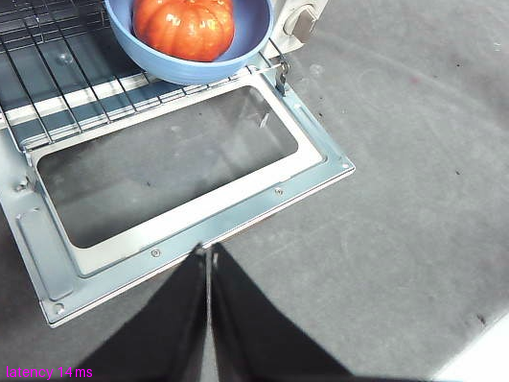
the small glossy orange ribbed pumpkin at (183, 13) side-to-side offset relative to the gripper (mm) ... left 21
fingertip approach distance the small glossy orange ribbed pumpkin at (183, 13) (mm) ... 241
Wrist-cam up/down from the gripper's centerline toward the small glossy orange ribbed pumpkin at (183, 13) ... up
